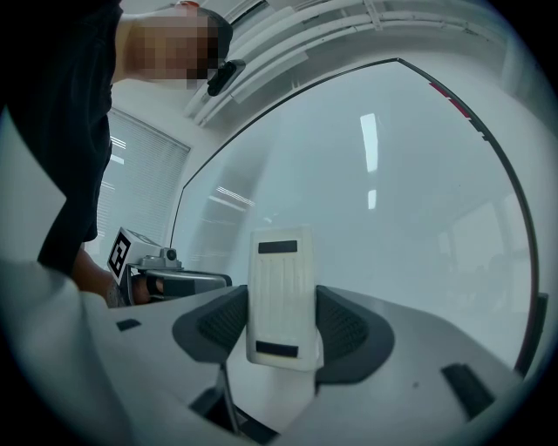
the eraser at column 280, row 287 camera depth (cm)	8.9
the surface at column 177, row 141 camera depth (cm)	103.6
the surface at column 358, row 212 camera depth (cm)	15.7
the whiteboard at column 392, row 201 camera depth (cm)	13.4
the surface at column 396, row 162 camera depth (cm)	13.7
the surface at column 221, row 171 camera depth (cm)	43.5
